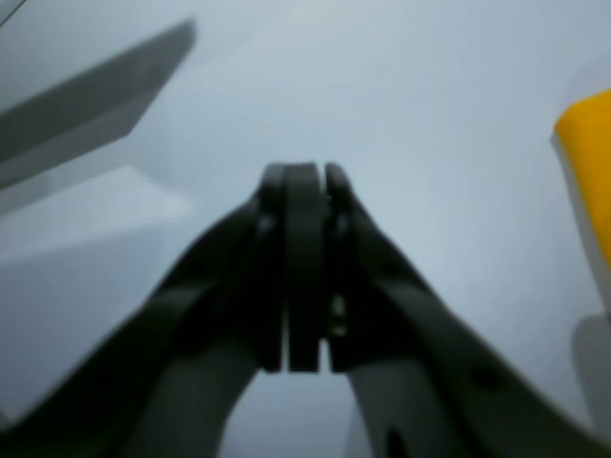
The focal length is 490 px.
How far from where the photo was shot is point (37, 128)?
0.503m

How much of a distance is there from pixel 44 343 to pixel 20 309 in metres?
0.054

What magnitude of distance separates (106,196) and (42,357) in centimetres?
14.5

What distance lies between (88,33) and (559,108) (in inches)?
18.00

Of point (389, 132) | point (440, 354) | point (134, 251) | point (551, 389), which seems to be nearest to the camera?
point (440, 354)

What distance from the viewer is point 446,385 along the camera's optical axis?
0.063m

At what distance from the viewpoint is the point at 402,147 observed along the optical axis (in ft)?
0.938

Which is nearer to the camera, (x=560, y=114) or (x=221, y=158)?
(x=560, y=114)

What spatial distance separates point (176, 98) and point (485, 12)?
0.247 m

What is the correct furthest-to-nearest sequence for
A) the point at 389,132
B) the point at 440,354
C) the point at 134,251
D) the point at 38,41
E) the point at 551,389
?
the point at 38,41 → the point at 134,251 → the point at 389,132 → the point at 551,389 → the point at 440,354

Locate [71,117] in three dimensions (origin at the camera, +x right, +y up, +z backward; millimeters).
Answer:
(-230, 110, -477)

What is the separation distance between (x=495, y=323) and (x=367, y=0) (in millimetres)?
219

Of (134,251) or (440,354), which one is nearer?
(440,354)

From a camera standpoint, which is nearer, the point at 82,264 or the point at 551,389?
the point at 551,389

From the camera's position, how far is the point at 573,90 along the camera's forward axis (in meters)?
0.240

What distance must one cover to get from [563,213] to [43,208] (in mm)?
435

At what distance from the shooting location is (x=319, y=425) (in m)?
0.281

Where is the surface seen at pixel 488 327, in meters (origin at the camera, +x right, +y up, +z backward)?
(0.088, -0.047, -0.240)

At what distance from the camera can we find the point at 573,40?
9.63 inches

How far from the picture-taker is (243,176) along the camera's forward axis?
0.347 m

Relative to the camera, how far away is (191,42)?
41.2cm

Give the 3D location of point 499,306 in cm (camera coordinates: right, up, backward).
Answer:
(9.3, -3.7, -23.9)

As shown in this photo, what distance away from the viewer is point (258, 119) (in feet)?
1.156
